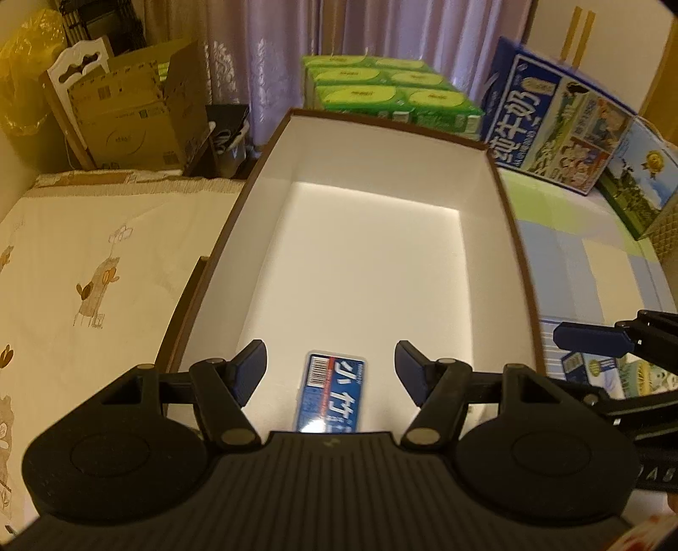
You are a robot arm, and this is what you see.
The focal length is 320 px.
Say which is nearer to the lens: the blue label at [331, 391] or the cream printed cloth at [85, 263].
The blue label.
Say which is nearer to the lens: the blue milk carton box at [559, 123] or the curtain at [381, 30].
The blue milk carton box.
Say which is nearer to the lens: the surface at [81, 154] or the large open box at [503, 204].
The large open box at [503, 204].
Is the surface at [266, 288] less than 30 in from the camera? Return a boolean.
True
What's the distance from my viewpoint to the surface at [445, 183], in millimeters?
389 mm.
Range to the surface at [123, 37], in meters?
0.981 m.
